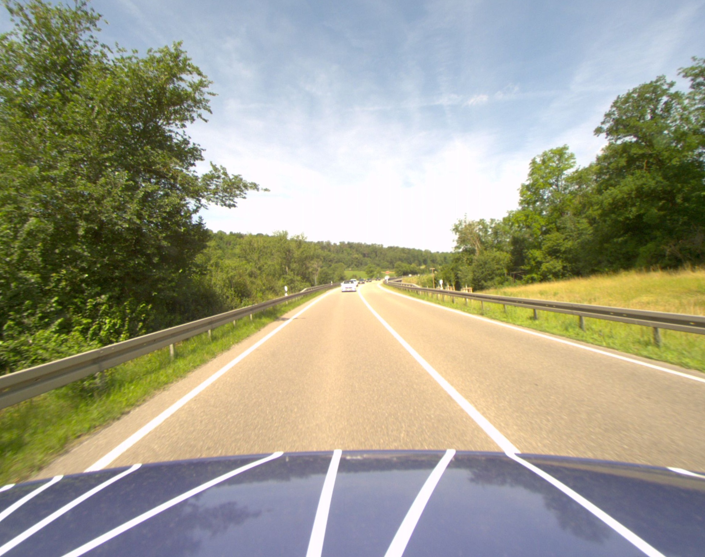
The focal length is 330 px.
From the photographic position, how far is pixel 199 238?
441 inches

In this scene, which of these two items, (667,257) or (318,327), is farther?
(667,257)

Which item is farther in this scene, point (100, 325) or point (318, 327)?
point (318, 327)

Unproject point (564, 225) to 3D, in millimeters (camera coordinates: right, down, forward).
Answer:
(32894, -8148, 53805)

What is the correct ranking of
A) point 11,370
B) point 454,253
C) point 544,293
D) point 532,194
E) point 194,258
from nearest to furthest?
point 11,370
point 194,258
point 544,293
point 532,194
point 454,253

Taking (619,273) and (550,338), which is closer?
(550,338)

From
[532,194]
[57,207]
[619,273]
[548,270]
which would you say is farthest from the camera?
[532,194]

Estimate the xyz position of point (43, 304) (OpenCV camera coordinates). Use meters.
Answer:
(-6.82, 0.59, 7.07)

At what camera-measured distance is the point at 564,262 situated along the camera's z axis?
4951 centimetres

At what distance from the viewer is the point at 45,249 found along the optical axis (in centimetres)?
767

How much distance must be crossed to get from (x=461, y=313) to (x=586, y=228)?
46164 millimetres

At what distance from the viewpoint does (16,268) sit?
6941 mm

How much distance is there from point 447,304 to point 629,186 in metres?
29.5

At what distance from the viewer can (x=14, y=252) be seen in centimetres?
661

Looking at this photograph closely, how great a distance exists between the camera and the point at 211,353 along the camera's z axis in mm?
7570

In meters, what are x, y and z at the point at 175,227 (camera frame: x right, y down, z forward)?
(-5.34, -1.50, 9.82)

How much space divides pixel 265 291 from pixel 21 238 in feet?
72.1

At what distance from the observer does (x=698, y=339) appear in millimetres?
5762

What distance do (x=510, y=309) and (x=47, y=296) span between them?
43.3 ft

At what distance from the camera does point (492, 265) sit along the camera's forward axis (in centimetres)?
6503

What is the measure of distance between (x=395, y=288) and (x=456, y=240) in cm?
3644

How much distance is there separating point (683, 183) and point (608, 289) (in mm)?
15026

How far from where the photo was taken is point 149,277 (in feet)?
31.1
